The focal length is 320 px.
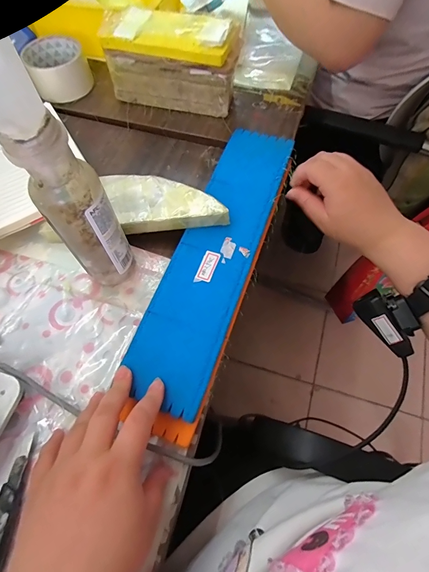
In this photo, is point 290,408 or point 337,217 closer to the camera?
point 337,217

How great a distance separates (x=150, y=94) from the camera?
0.443m

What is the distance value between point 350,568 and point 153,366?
195mm

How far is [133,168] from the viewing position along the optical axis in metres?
0.425

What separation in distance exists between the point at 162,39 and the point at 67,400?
0.407 metres

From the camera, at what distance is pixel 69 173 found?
22.9cm

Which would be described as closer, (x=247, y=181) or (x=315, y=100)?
(x=247, y=181)

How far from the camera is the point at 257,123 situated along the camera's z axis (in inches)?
17.67

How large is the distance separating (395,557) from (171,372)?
0.194 meters

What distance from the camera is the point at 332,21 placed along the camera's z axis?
0.392 metres

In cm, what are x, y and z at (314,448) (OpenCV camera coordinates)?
(10.5, 17.1, 34.2)

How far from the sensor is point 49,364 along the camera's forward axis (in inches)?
12.52

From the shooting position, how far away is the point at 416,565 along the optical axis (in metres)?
0.136

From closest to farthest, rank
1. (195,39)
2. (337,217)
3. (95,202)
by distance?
(95,202) < (337,217) < (195,39)

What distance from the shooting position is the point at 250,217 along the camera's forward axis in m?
0.357

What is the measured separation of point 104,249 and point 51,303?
10.5 cm

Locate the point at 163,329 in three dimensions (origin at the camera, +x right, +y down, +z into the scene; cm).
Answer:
(-4.9, 4.2, 31.2)

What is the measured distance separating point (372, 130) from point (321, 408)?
70.9 centimetres

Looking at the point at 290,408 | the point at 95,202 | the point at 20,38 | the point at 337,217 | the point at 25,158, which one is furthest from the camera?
the point at 290,408

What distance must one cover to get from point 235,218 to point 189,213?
51 mm

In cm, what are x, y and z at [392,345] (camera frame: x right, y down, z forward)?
(18.5, 6.1, 33.6)

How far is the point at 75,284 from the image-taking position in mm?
355
